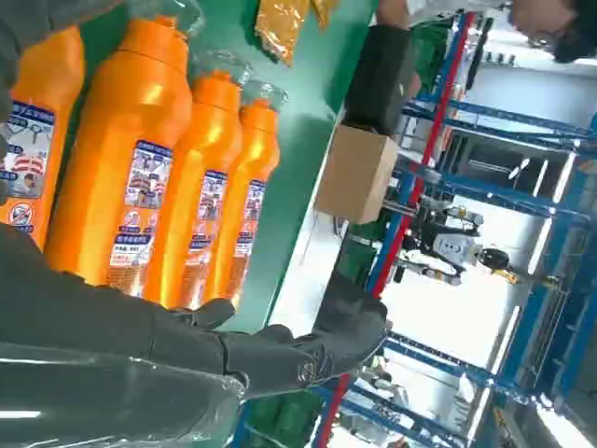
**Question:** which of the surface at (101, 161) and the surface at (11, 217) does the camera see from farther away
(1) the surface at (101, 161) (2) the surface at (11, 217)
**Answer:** (1) the surface at (101, 161)

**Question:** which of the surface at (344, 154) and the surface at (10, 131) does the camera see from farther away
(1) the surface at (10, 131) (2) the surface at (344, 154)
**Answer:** (2) the surface at (344, 154)

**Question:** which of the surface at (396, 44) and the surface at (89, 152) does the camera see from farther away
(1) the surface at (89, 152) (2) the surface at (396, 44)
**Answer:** (2) the surface at (396, 44)

